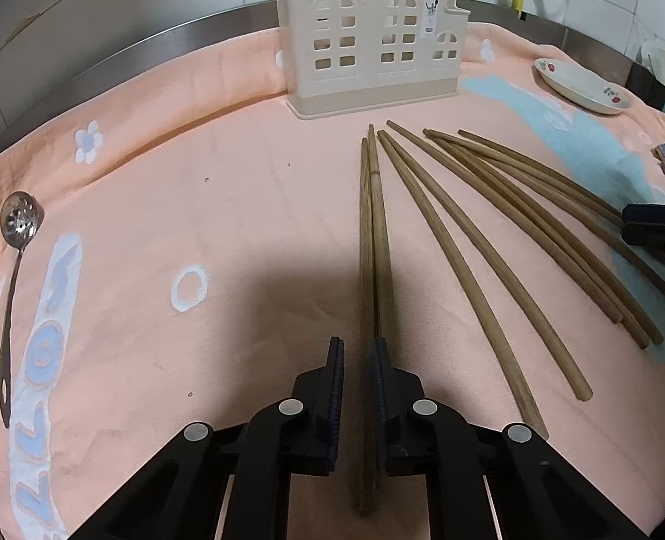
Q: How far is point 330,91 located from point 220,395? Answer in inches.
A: 10.0 in
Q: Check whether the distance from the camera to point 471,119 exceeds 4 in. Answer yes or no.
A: Yes
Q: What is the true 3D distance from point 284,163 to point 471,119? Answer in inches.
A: 7.5 in
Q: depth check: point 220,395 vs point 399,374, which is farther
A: Point 220,395
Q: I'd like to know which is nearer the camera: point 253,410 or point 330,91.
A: Point 253,410
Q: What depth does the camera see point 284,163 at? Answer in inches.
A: 8.7 in
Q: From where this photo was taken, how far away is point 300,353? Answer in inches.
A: 5.3 in
